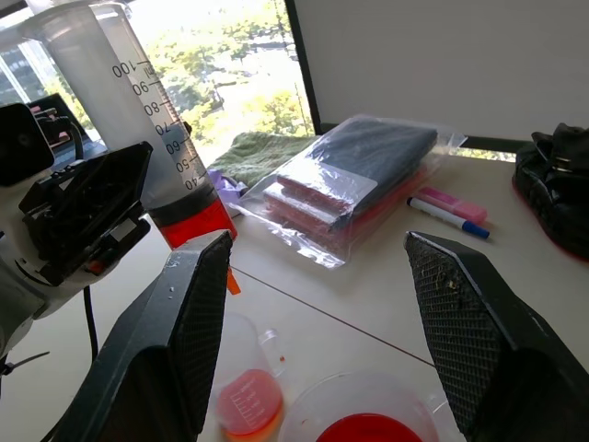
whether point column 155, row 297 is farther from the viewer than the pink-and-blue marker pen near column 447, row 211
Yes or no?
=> No.
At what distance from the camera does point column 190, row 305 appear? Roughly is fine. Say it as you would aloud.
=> Seven centimetres.
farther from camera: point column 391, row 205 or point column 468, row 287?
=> Point column 391, row 205.
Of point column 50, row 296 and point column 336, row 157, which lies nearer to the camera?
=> Point column 50, row 296.
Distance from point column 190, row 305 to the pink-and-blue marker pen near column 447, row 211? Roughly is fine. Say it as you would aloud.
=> Forty-eight centimetres.
